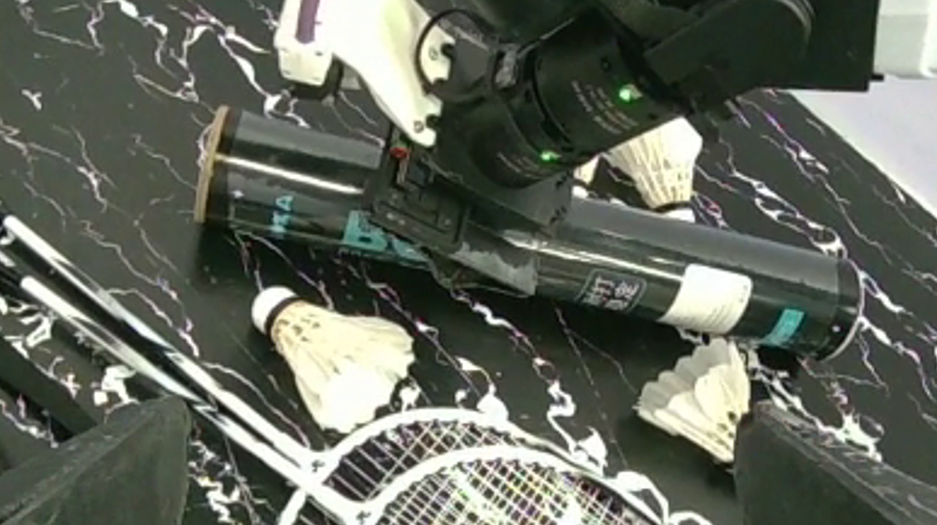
If the robot shifts sideways to the camera's right, does it go away from or toward the tube?
=> away from
In which direction, right or left, would the tube travel across the frame if it were brought toward the middle?
=> right
